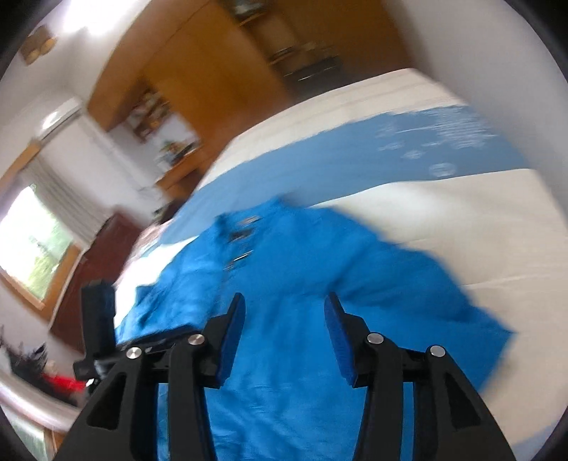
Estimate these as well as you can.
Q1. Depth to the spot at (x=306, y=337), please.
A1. 20.6 cm.

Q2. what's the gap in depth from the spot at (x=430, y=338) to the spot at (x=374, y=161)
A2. 20.2 cm.

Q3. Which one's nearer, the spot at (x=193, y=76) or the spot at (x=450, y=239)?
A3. The spot at (x=450, y=239).

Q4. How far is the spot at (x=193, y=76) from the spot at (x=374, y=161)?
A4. 202.8 cm.

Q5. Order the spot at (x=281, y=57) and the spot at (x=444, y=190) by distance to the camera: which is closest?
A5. The spot at (x=444, y=190).

